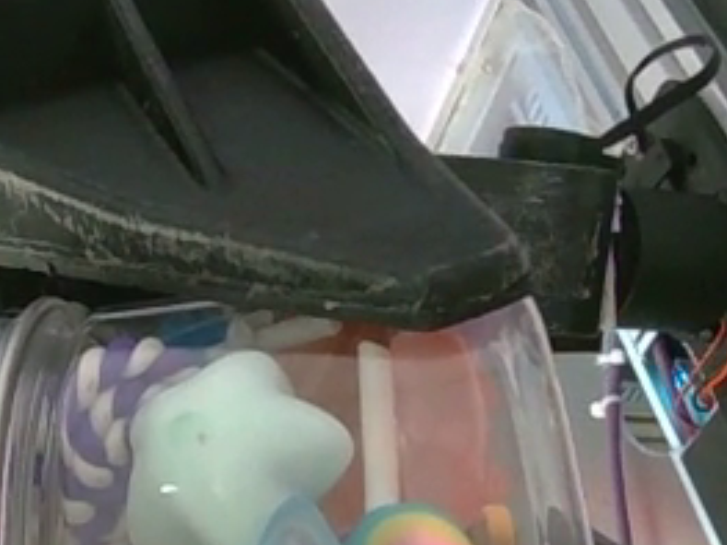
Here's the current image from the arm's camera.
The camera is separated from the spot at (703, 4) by 23.9 inches.
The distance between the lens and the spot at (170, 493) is 4.3 inches.
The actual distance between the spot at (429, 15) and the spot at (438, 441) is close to 28.2 inches.
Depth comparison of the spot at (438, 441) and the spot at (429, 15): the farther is the spot at (429, 15).
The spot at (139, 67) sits 6.3 inches from the camera.
